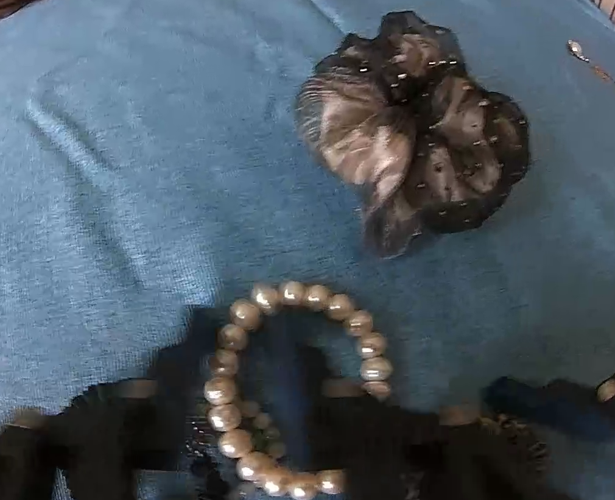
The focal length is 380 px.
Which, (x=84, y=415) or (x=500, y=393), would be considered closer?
(x=84, y=415)

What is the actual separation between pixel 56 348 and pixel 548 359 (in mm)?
197

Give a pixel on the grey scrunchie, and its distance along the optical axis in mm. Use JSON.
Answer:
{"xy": [415, 128], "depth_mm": 124}

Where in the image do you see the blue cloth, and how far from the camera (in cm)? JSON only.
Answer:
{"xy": [31, 177], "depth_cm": 13.2}

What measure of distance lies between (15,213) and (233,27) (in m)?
0.158

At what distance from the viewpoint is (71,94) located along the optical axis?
0.504 ft

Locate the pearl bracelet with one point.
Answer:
(293,390)

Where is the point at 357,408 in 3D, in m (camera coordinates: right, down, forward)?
(0.012, 0.036, 0.080)

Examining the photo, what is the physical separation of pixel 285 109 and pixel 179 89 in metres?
0.053

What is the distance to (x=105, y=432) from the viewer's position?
2.36 inches

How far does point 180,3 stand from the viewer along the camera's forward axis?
0.197 metres

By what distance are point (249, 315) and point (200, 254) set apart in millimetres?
30

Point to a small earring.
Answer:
(576,49)

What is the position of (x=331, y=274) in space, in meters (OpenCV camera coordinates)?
(0.009, 0.009, 0.136)

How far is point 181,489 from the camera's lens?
3.83 inches

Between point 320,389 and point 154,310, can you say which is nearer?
point 320,389

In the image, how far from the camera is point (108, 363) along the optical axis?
0.110 metres

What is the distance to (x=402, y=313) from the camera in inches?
5.31

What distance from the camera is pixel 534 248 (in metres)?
0.155

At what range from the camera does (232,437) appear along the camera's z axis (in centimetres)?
10.1

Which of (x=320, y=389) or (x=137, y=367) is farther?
(x=137, y=367)
